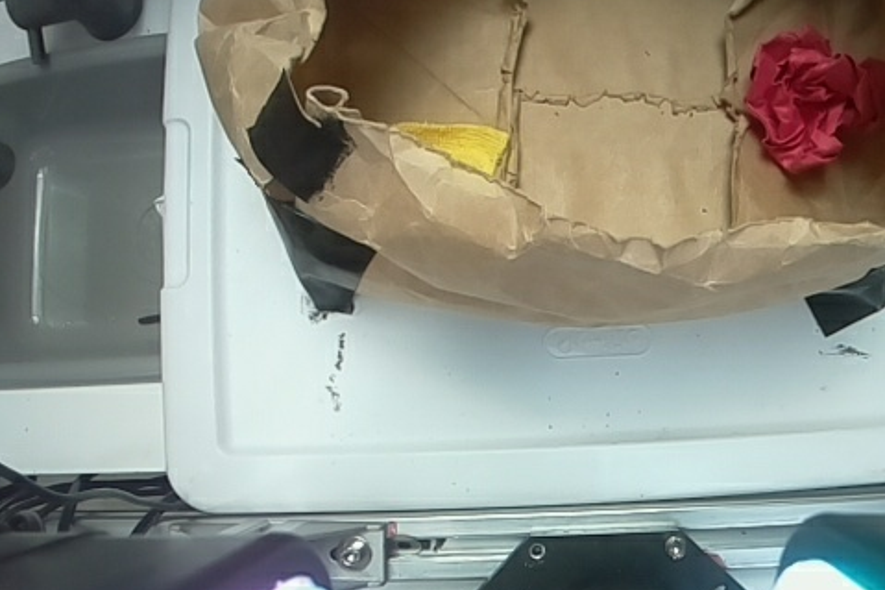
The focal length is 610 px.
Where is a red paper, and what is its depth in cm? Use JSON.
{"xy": [815, 100], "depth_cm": 25.5}
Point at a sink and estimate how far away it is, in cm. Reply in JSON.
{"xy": [63, 239], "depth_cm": 33.7}
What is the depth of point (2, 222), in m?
0.334
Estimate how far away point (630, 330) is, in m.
0.278
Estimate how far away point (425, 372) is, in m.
0.279
